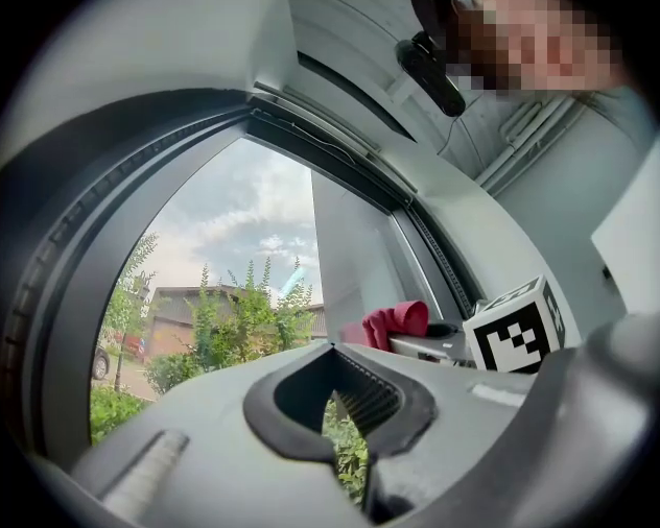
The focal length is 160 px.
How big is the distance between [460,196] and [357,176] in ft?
1.347

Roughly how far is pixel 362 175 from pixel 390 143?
0.727 meters

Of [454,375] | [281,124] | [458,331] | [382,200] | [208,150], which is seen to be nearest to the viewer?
[454,375]

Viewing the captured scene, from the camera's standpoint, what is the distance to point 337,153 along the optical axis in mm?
406

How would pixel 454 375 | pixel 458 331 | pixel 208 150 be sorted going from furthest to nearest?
1. pixel 208 150
2. pixel 458 331
3. pixel 454 375

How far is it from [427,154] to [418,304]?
84.1 centimetres

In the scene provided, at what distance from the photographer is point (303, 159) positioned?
43.9 centimetres

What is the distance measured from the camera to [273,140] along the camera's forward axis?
1.226ft

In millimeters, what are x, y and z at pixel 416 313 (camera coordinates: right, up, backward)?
(114, -66, -189)

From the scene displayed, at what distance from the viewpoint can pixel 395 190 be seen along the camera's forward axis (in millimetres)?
551

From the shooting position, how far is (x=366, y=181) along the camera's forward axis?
1.667ft

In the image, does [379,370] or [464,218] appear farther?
[464,218]

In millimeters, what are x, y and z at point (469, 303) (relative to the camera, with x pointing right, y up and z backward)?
(403, -113, -361)

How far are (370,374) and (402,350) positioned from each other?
0.398 ft

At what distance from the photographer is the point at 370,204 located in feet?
2.031

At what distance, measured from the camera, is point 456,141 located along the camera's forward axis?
1179 millimetres

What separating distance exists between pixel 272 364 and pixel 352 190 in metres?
0.597

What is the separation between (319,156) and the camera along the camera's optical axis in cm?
42.4

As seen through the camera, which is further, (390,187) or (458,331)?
(390,187)

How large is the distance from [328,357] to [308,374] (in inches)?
0.78

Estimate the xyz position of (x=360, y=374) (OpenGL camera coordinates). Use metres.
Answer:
(0.017, -0.060, -0.075)

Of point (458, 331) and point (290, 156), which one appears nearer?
point (458, 331)

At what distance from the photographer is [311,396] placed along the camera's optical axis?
0.078 metres
